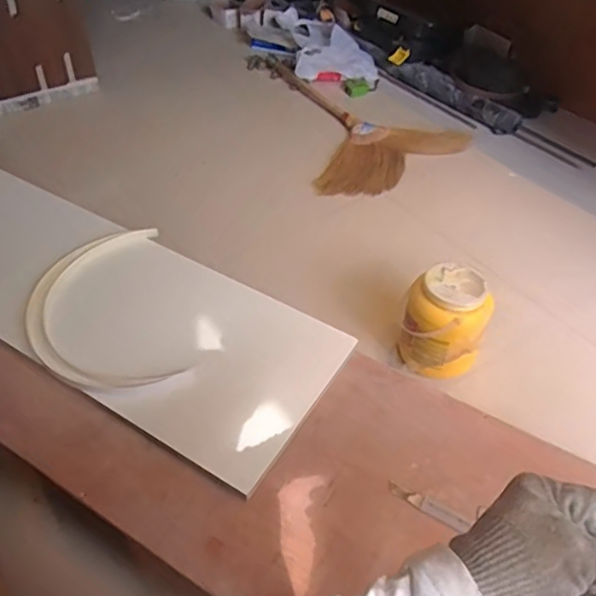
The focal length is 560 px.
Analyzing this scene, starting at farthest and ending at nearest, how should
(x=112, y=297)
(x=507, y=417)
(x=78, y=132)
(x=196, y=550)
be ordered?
(x=78, y=132) > (x=112, y=297) > (x=507, y=417) > (x=196, y=550)

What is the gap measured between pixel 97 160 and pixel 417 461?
1.700 meters

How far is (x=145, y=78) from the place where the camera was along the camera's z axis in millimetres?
2167

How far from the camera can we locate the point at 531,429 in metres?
1.161

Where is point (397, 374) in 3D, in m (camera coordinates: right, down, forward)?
(0.180, 0.138, 1.021)

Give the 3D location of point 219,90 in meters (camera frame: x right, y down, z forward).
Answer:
(-0.292, -0.773, 2.109)

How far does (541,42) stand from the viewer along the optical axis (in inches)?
81.24

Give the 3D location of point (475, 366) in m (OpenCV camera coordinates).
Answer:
(0.385, 0.150, 1.228)

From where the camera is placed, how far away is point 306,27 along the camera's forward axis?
6.804 ft

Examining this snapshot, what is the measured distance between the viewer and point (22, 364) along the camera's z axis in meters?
1.018

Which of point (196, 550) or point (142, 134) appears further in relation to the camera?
point (142, 134)

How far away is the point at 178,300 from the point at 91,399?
0.480 meters

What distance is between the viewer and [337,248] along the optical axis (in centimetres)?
160.2

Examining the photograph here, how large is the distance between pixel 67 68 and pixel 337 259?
113.7cm

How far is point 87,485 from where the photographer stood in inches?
34.46

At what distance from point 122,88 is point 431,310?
161.4 centimetres

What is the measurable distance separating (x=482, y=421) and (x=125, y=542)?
66.2 centimetres

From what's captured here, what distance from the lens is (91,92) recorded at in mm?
1967

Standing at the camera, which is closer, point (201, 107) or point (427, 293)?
point (427, 293)

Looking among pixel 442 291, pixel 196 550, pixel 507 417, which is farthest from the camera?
pixel 507 417

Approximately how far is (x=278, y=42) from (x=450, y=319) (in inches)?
61.84

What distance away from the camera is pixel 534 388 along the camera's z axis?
1202 mm

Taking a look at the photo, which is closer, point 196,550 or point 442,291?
point 196,550
